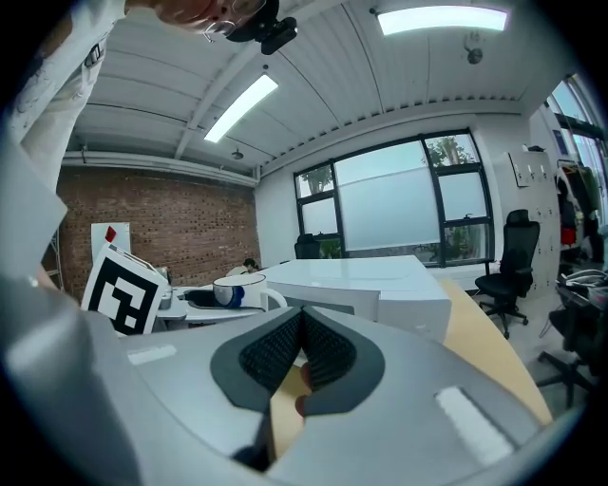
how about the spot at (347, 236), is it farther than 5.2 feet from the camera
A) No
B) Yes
B
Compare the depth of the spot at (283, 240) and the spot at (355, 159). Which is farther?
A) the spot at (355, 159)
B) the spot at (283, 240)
B
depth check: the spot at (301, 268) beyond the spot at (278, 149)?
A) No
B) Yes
A
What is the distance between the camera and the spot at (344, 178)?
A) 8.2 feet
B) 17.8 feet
A
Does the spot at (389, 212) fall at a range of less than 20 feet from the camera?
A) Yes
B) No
A
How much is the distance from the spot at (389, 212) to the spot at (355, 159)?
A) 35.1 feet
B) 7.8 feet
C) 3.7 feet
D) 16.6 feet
C
